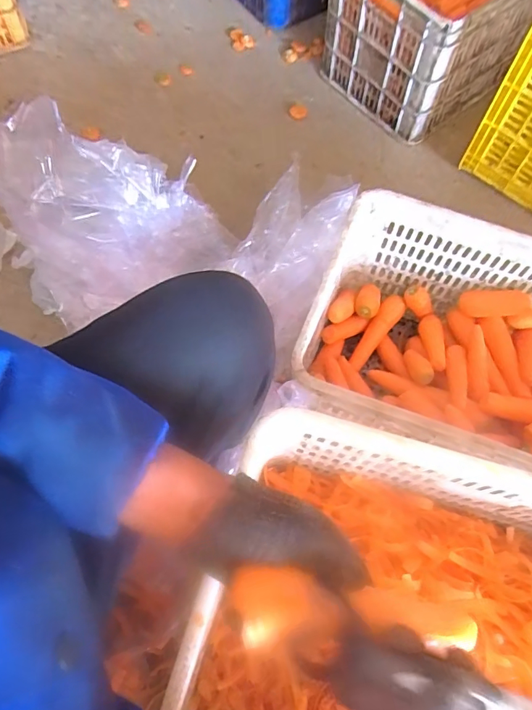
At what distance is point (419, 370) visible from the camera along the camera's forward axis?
2.565 ft

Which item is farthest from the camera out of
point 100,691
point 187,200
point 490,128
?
point 490,128

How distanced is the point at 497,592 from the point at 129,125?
1294 millimetres

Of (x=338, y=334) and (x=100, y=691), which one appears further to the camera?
(x=338, y=334)

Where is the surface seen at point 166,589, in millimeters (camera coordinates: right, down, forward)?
(-154, 367, 653)

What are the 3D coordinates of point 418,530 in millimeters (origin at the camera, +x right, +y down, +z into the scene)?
(225, 265, 629)

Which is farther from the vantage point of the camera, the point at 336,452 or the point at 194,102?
the point at 194,102

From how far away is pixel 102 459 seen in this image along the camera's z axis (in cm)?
29.5

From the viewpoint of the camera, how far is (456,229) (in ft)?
2.383

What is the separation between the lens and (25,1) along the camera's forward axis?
1290 mm

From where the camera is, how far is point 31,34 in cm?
131.5

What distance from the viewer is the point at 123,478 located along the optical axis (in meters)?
0.294

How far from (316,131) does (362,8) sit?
0.820ft

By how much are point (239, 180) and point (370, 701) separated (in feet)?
3.599

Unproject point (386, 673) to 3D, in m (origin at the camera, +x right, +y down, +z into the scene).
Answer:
(0.070, 0.187, 0.237)

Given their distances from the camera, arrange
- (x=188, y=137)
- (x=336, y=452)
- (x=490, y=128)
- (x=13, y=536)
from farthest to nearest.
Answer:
1. (x=188, y=137)
2. (x=490, y=128)
3. (x=336, y=452)
4. (x=13, y=536)

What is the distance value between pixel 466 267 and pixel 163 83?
91.4cm

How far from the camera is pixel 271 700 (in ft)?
1.662

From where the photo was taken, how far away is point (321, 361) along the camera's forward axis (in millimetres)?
858

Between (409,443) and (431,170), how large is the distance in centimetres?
87.1

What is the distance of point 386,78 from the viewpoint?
1.102m

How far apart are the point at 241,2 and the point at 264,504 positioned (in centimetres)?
139.9
